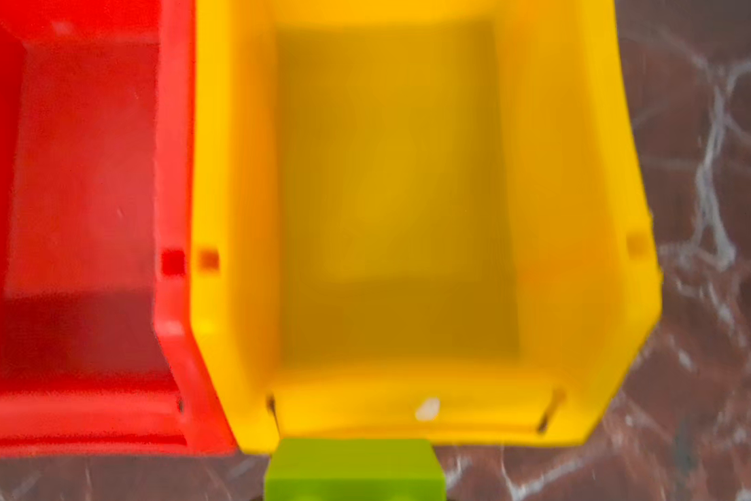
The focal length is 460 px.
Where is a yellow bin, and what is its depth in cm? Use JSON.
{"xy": [426, 269], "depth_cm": 19.4}
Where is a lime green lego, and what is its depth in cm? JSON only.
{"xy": [353, 496], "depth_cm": 7.8}
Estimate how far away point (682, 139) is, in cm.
20.4
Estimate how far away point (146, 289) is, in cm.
19.8
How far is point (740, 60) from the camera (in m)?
0.208
